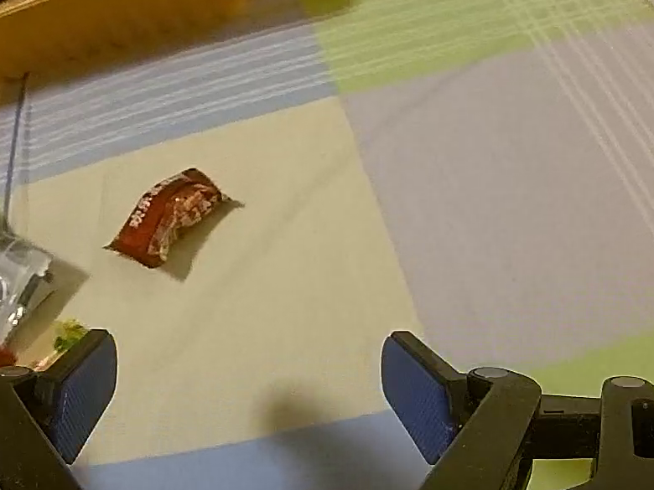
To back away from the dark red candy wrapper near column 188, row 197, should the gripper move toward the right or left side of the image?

right

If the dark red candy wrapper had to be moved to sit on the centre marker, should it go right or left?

right

